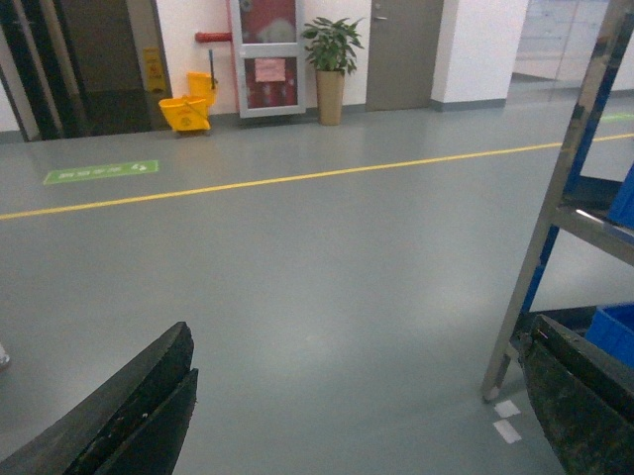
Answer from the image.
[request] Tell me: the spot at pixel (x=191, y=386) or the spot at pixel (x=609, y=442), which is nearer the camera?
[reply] The spot at pixel (x=609, y=442)
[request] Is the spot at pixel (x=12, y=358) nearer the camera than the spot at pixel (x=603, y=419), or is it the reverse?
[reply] The spot at pixel (x=603, y=419)
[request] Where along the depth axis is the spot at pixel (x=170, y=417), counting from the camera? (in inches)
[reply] 3.3 inches
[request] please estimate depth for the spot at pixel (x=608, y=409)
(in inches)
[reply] 3.0 inches
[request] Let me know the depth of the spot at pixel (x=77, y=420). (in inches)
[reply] 2.7 inches
